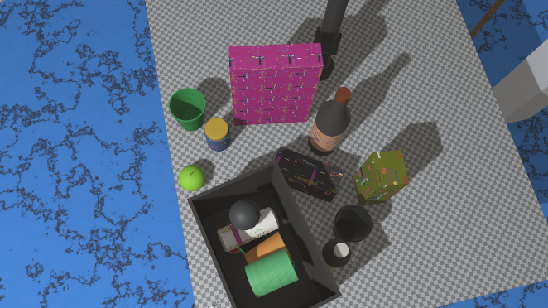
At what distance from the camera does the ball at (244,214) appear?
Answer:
Somewhere near 98.0 centimeters.
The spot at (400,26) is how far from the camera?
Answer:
Estimated at 135.9 centimeters.
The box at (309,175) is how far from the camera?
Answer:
111.4 centimeters or so.
